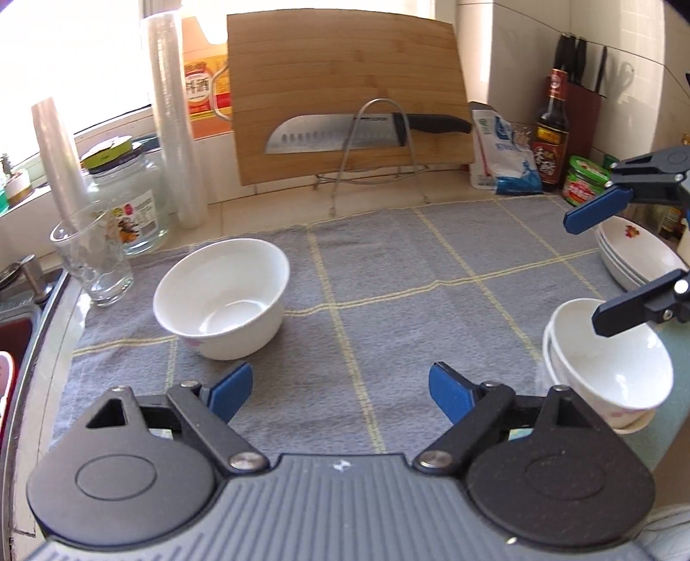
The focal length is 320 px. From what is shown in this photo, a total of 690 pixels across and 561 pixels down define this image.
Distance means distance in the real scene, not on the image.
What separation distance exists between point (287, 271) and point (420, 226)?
22.8 cm

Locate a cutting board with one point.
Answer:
(345, 99)

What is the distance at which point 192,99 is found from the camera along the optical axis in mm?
366

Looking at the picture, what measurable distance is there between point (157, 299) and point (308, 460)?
21.8 cm

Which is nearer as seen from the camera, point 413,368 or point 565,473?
point 565,473

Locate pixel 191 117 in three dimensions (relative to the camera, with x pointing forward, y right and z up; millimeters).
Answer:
(382, -218, 249)

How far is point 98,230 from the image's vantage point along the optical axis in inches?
10.09

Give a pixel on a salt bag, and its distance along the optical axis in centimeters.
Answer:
(505, 160), 47.4 centimeters

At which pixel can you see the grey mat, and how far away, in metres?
(388, 276), 0.325 metres

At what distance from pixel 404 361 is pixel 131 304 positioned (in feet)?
0.942

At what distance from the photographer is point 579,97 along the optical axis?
0.410 metres

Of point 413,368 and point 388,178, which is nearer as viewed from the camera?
point 413,368

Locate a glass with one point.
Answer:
(93, 263)

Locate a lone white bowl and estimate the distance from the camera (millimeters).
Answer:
(222, 298), 283 millimeters

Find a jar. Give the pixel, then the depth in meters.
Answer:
(125, 203), 0.318 meters

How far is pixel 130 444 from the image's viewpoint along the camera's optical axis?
0.055m

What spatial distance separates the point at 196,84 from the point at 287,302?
34.5 cm

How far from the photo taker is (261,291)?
0.284m

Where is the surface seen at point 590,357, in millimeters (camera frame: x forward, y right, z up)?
(216, 220, -61)

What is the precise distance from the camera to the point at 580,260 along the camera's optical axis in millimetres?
348

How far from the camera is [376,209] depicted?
0.432 meters

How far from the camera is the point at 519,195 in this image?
488 millimetres

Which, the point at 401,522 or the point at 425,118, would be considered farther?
the point at 425,118
